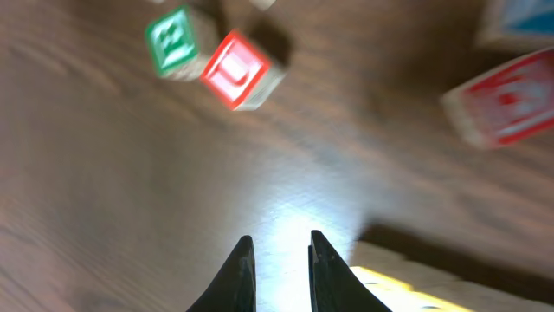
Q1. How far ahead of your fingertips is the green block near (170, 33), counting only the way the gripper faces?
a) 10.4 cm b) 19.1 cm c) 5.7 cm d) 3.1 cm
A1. a)

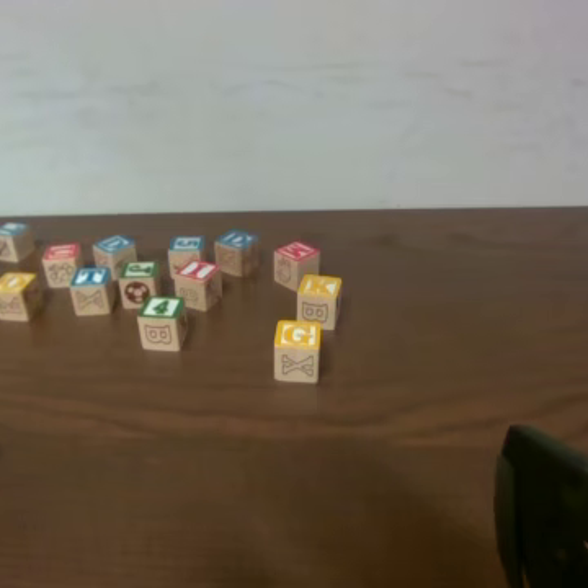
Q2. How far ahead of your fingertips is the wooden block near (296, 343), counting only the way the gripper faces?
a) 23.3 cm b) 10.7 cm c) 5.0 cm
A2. a)

